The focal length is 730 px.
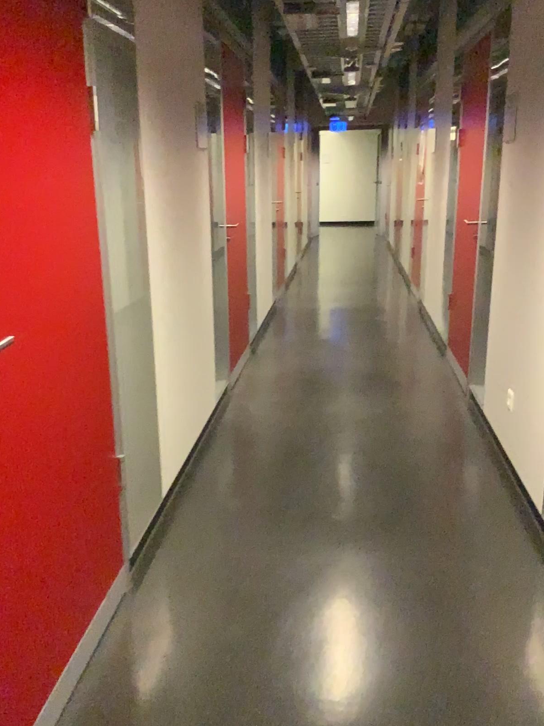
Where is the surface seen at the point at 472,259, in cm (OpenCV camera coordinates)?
(118, -61, 431)

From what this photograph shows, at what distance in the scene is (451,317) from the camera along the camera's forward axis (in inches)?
191

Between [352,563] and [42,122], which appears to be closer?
[42,122]

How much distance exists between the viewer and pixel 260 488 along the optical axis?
331cm

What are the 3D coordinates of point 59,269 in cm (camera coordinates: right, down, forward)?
(-56, -24, 190)

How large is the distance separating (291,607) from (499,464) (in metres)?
1.51

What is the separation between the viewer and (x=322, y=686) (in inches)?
79.4

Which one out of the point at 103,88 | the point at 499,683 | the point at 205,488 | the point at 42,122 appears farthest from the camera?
the point at 205,488

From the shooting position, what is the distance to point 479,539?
2816 mm

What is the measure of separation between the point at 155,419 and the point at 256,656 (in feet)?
3.49

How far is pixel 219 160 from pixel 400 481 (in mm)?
2245

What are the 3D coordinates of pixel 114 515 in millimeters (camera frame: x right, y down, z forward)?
(-522, 504, 2389)

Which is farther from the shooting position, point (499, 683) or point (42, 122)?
point (499, 683)

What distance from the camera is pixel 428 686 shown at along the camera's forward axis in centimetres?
202

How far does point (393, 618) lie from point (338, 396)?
7.49 feet

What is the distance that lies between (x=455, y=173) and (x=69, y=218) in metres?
3.56

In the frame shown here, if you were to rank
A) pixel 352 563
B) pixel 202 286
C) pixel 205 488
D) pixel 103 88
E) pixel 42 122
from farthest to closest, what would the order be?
pixel 202 286, pixel 205 488, pixel 352 563, pixel 103 88, pixel 42 122

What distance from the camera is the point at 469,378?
14.7ft

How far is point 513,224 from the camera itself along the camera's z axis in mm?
3222

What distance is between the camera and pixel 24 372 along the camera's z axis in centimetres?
169

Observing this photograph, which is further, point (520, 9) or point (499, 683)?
point (520, 9)

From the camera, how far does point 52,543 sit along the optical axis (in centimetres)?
187

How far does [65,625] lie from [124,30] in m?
1.85
